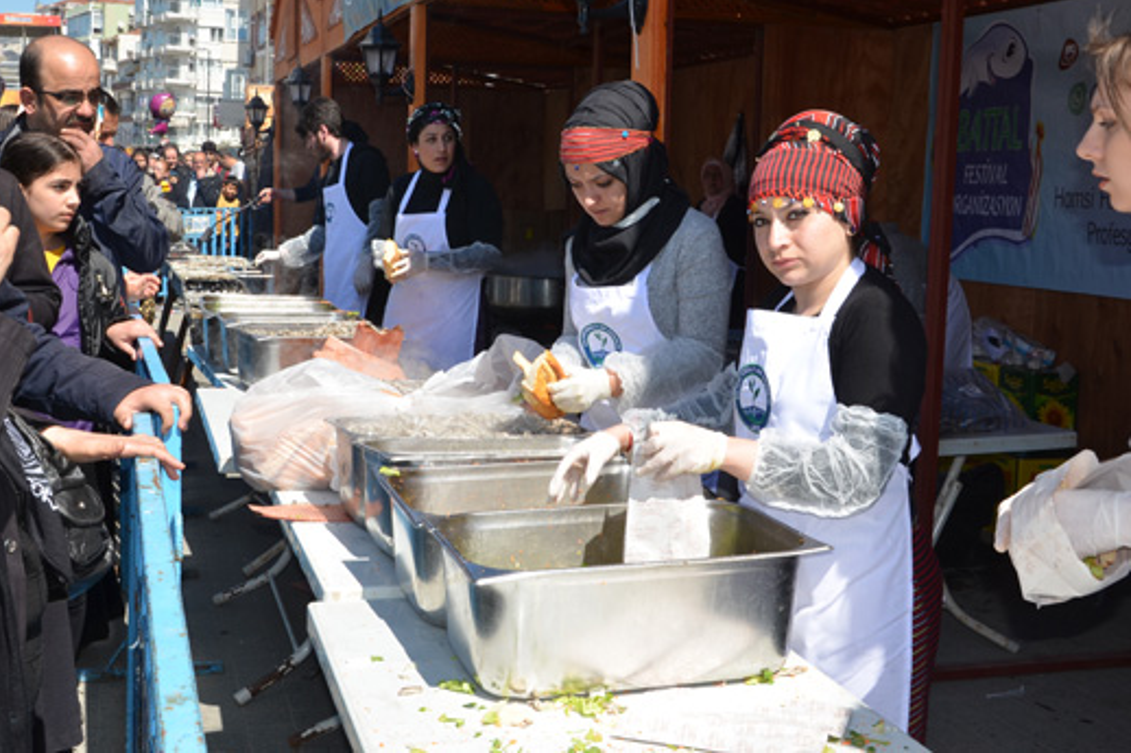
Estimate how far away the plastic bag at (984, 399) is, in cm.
412.9
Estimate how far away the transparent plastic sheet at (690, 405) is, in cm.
240.8
